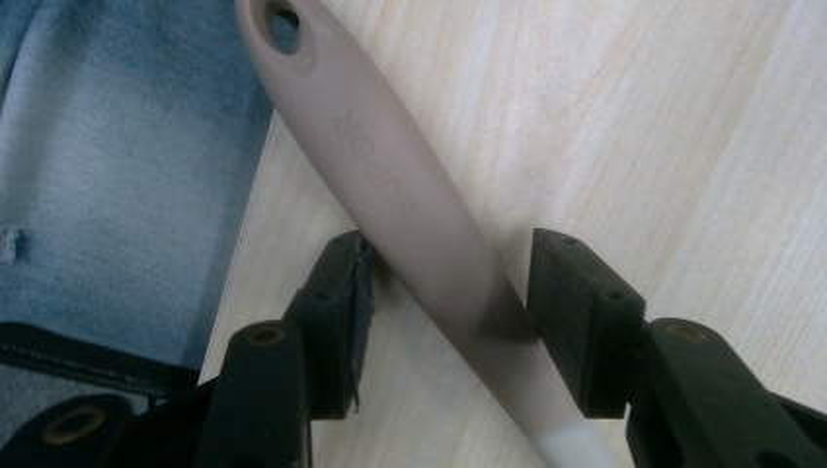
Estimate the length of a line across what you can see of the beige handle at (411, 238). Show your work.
True span ≈ 2.1 cm
Endpoints: (382, 258), (463, 204)
Span in the image = √((463 − 382)² + (258 − 204)²) = 97 px
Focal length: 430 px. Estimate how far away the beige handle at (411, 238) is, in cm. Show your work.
Distance = focal length × true span ÷ span in the image = 430 × 2.1 ÷ 97 = 9.3 cm
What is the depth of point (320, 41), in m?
0.09
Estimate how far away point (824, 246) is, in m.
0.12
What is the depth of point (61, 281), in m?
0.16
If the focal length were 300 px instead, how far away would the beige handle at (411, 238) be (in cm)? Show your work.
Distance = focal length × true span ÷ span in the image = 300 × 2.1 ÷ 97 = 6.5 cm
